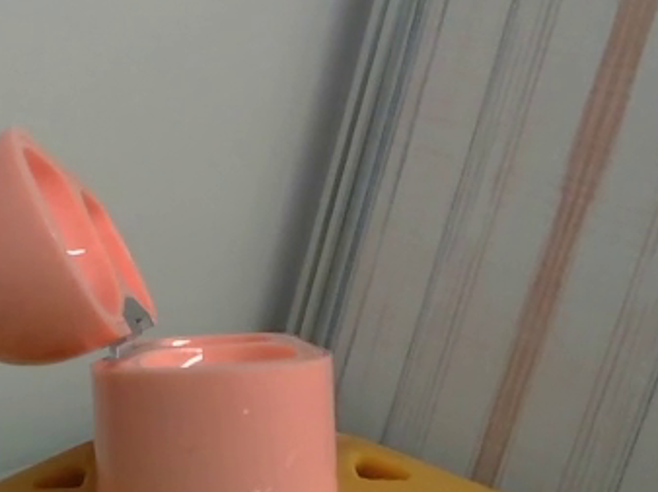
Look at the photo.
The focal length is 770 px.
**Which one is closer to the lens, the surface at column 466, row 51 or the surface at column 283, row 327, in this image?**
Between the surface at column 466, row 51 and the surface at column 283, row 327, the lens is nearest to the surface at column 466, row 51.

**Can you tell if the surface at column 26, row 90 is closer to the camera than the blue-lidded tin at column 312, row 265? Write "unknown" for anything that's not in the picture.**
unknown

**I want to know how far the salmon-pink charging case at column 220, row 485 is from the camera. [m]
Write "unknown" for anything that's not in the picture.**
The distance between the lens and the salmon-pink charging case at column 220, row 485 is 0.062 m.

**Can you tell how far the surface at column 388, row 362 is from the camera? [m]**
Measured from the camera, the surface at column 388, row 362 is 0.930 m away.

